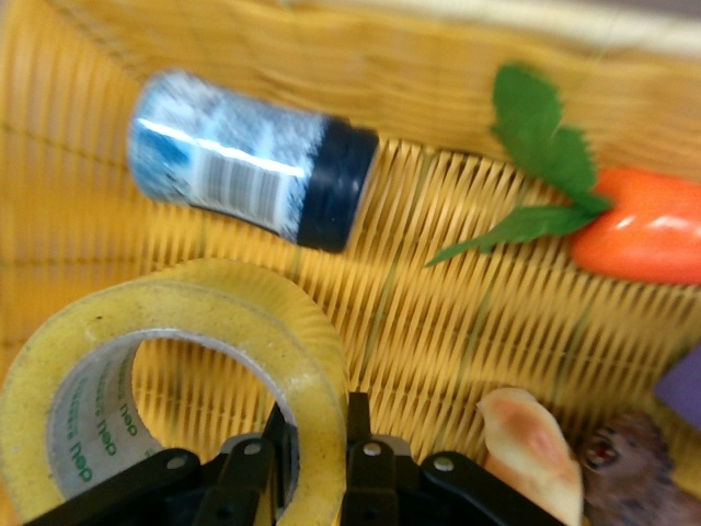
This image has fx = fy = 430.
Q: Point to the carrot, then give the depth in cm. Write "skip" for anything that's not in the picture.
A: 641,236, 14.6 centimetres
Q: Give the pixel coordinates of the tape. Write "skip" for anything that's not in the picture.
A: 219,328
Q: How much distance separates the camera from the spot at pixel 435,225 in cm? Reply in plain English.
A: Looks like 18.7 centimetres.
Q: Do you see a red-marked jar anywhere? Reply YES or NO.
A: NO
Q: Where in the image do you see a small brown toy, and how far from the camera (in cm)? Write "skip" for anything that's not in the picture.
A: 624,466, 16.9 centimetres
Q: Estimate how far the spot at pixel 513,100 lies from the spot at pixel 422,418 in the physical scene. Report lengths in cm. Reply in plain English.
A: Straight line: 14.6 centimetres.
